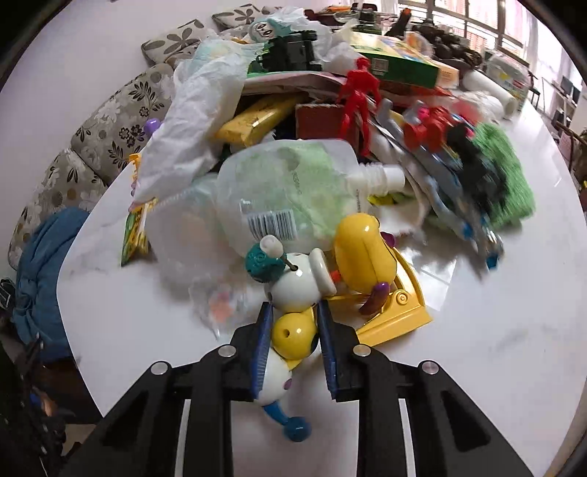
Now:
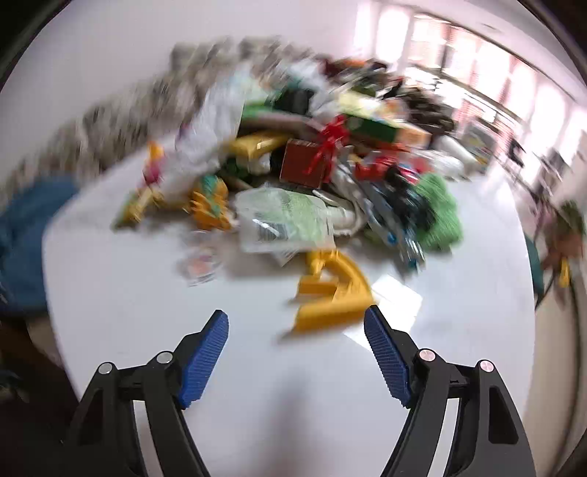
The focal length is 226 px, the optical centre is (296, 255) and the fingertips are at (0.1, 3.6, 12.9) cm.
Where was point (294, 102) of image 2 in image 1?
[289, 54]
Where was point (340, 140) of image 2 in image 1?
[369, 93]
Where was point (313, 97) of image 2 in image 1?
[314, 43]
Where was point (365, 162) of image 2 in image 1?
[409, 120]
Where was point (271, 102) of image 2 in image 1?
[259, 61]
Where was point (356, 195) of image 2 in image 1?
[411, 171]
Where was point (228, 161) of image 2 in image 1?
[223, 152]
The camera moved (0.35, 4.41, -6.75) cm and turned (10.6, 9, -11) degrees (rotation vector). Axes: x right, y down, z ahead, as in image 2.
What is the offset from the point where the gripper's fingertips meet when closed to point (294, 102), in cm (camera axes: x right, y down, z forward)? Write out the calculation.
Same point in image 1: (289, 54)
Lens distortion: too large to triangulate
Estimated depth: about 21.9 cm
Right of the camera: about -0.2 cm
Down from the camera: about -17.9 cm
Offset = (right, down, depth) - fingertips = (-0.2, -17.9, 21.9) - (0.1, 3.6, 12.9) = (-0.3, -21.5, 9.0) cm
Between the fingers? no
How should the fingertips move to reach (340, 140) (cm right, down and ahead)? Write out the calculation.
Same point in image 1: (369, 93)
Lens distortion: too large to triangulate
Estimated depth: about 21.5 cm
Right of the camera: about 4.7 cm
Down from the camera: about -12.2 cm
Offset = (right, down, depth) - fingertips = (4.7, -12.2, 21.5) - (0.1, 3.6, 12.9) = (4.6, -15.8, 8.6) cm
Between the fingers? no
